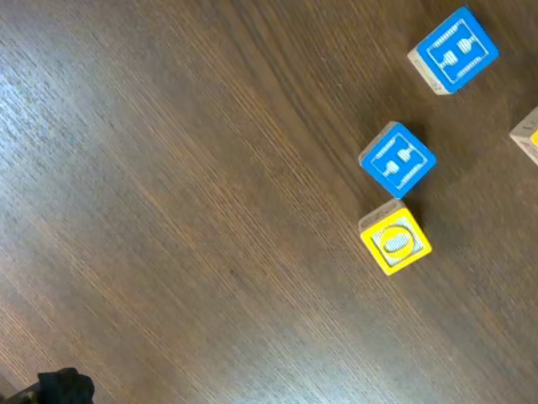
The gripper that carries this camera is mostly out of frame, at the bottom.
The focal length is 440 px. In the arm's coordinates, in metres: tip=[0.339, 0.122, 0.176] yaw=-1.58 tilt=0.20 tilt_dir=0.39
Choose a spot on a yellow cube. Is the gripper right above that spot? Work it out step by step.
Yellow cube: pixel (391, 234)
Going straight down, the gripper lands at: (327, 212)
Gap right in the image ~ 0.038 m
Gap up in the image ~ -0.006 m
Image right, in the arm's axes = (cos(yaw), sin(yaw)) = (cos(-1.58), sin(-1.58)) = (-0.009, -1.000)
Image up, in the arm's axes = (-sin(yaw), cos(yaw)) = (1.000, -0.009)
Move = gap right * image right + gap up * image up = 0.038 * (-0.009, -1.000) + (-0.006) * (1.000, -0.009) = (-0.006, -0.038) m
New position = tip + move = (0.339, 0.122) + (-0.006, -0.038) = (0.333, 0.084) m
Length of the move = sqrt((-0.006)**2 + (-0.038)**2) = 0.038 m
Lined up (within 0.02 m)? 0.038 >= 0.02, so no
